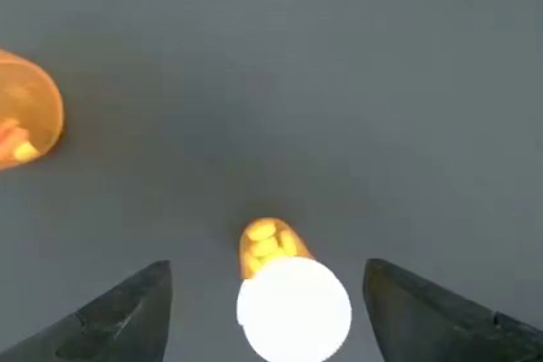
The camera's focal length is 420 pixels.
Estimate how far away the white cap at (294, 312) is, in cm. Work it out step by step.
True span ≈ 2.4 cm
Edge pixels: (250, 342), (339, 283)
Span in the image = √((339 - 250)² + (342 - 283)²) = 107 px
Distance = focal length × true span / span in the image = 420 × 2.4 / 107 = 9.4 cm
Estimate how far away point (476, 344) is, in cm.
6.5
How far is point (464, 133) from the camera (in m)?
0.158
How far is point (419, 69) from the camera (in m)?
0.153
